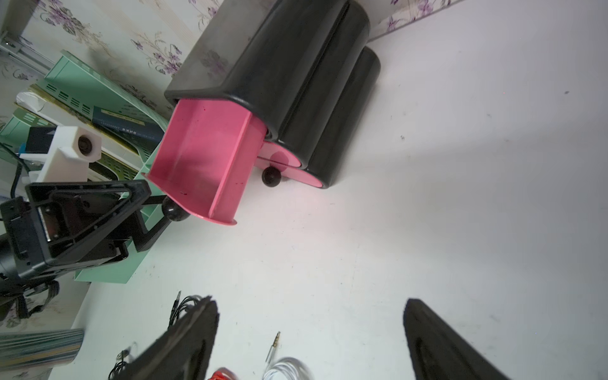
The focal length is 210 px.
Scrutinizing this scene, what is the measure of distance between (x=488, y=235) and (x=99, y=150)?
425 millimetres

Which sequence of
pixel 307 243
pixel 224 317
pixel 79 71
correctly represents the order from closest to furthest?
pixel 307 243
pixel 224 317
pixel 79 71

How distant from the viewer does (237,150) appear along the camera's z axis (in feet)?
0.614

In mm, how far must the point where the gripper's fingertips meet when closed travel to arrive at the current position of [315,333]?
184

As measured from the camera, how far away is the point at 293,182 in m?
0.352

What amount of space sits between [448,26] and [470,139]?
0.192m

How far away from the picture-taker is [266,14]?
203mm

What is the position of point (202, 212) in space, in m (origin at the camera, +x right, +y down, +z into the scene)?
(-0.093, 0.020, 0.192)

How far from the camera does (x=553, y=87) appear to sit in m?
0.222

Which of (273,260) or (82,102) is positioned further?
(82,102)

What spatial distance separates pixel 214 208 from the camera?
7.16 inches

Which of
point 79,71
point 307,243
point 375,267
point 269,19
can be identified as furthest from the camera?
point 79,71

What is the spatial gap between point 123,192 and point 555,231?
1.265 feet

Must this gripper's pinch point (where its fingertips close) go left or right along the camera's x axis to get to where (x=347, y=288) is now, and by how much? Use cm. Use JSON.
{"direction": "right", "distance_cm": 4.8}

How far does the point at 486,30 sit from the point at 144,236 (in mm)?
497

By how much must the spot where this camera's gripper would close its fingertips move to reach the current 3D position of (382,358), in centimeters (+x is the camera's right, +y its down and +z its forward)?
(7.4, 10.4, 11.2)

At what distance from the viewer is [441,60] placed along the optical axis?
0.301 meters

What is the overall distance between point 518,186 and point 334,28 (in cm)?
24.0

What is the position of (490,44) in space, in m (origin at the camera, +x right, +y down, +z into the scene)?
(0.238, -0.174, 0.275)

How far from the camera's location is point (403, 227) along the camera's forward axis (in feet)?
0.795

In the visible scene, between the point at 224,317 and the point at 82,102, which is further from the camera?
the point at 82,102

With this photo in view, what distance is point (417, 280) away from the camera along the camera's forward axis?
217mm

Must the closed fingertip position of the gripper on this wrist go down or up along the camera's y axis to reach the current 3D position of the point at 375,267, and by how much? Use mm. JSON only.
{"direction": "down", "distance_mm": 33}

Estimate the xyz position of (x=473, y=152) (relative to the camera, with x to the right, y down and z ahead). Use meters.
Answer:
(0.186, -0.037, 0.236)

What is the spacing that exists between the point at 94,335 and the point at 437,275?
2.280ft

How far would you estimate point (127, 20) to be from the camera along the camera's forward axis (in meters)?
0.462

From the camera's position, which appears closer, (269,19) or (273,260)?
(269,19)
